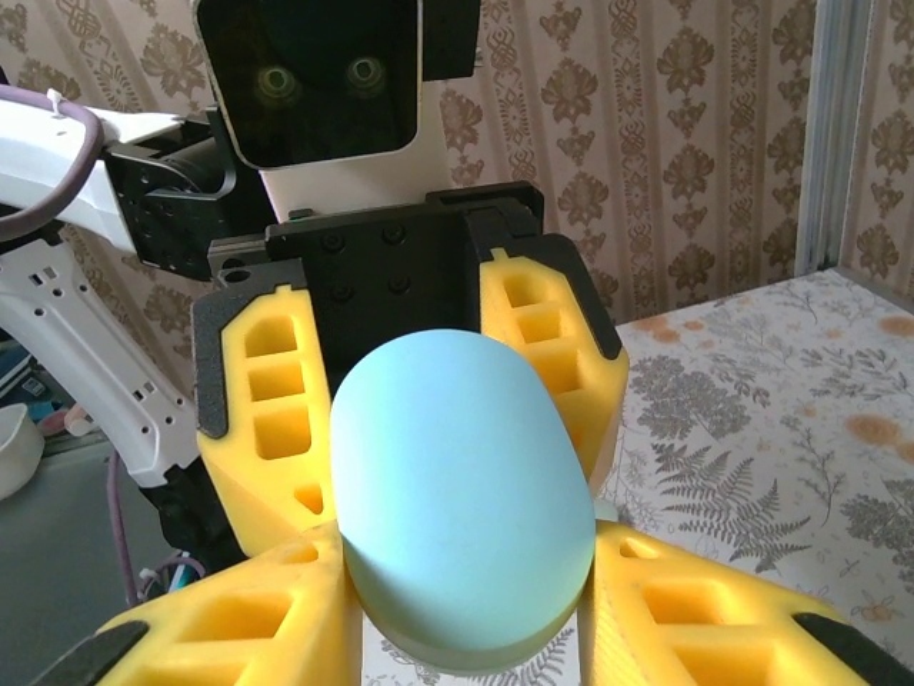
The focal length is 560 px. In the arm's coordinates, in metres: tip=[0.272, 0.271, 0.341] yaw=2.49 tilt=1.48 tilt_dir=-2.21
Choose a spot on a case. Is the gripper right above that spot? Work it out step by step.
Case: at (457, 429)
Where the gripper would land: (468, 555)
Gap right in the picture: about 0.003 m
Gap up in the picture: about 0.010 m
Picture right, in the arm's axes = (cos(yaw), sin(yaw)) = (cos(2.49), sin(2.49)) = (-0.795, 0.606)
Picture up, in the arm's axes = (-sin(yaw), cos(yaw)) = (-0.606, -0.795)
Move = gap right * picture right + gap up * picture up = 0.003 * (-0.795, 0.606) + 0.010 * (-0.606, -0.795) = (-0.008, -0.006) m
Target = tip + move = (0.272, 0.271) + (-0.008, -0.006) = (0.264, 0.265) m
Distance to move = sqrt((-0.008)^2 + (-0.006)^2) = 0.010 m
Lined up (within 0.02 m)? 0.010 < 0.02, so yes
